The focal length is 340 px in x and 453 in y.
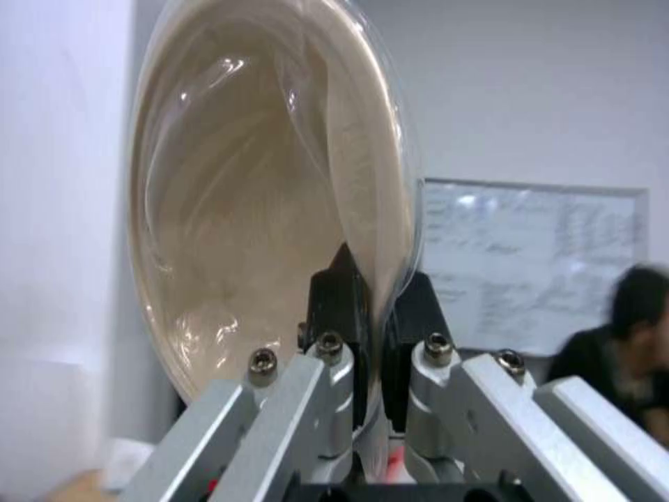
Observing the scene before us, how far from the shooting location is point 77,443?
627mm

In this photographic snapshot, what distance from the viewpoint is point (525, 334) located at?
2.254 metres

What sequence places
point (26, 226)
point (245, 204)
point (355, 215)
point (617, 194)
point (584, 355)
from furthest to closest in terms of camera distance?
point (617, 194), point (584, 355), point (26, 226), point (245, 204), point (355, 215)

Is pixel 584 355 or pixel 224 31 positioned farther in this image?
pixel 584 355

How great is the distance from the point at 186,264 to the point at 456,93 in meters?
2.582

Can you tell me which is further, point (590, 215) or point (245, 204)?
point (590, 215)

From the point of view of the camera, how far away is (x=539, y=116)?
234.8 centimetres

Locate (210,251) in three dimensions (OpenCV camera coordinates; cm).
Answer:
(-6.6, 0.0, 17.8)

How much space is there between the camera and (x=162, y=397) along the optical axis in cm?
84.1

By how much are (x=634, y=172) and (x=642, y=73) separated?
0.512 m

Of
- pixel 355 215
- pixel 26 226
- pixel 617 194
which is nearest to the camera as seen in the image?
pixel 355 215

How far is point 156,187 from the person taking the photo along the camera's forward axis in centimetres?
16.9

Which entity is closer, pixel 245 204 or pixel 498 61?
pixel 245 204

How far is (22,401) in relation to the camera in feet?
2.043

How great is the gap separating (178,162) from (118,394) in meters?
0.706

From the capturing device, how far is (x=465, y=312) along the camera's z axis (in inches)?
90.15

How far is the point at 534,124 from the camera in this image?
7.712ft

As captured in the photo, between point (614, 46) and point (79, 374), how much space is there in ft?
10.439

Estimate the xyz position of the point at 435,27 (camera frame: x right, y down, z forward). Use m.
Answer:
(0.735, -1.220, 2.445)

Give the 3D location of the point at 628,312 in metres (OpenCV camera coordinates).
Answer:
(1.057, 0.168, 1.200)

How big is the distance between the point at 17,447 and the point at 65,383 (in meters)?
0.142

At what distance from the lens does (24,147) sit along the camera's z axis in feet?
2.268

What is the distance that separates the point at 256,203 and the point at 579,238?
2.634 m
